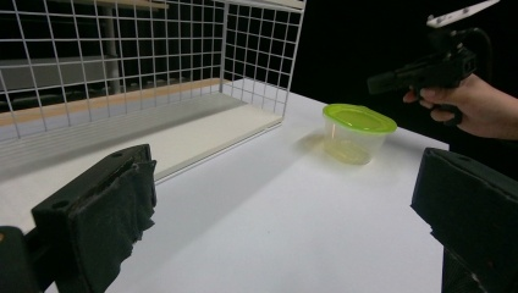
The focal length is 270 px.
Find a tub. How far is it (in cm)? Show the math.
Position in the image: (357, 130)
Edge pixels: (324, 134), (387, 134)
Span in pixels = 387 - 324 = 63 px
Actual span ~ 8.4 cm
Depth = focal length * actual span / span in pixels = 270 * 8.4 / 63 = 36.0 cm
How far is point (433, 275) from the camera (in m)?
0.230
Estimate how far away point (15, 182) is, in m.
0.237
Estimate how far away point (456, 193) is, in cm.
7.3
